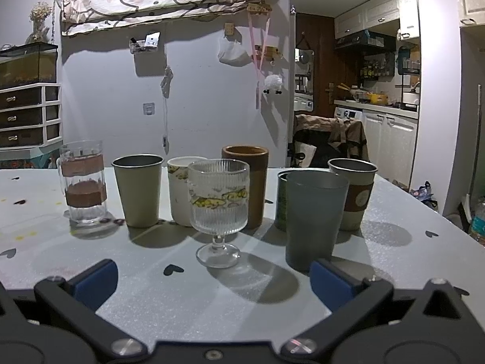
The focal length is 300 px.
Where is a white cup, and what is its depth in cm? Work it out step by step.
Pixel: (177, 165)
Edges: (173, 220), (187, 156)
Span in the image = sqrt((187 - 173)^2 + (220 - 156)^2) = 66 px
Actual span ≈ 10.0 cm
Depth = focal length * actual span / span in the image = 300 * 10.0 / 66 = 45.5 cm
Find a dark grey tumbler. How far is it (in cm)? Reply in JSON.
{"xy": [315, 194], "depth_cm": 29.9}
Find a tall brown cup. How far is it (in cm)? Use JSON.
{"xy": [255, 156], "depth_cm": 41.4}
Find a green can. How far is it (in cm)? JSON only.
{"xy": [277, 221], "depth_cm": 45.0}
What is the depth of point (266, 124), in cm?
133.0
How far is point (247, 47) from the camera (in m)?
1.21
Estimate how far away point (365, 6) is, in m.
2.19
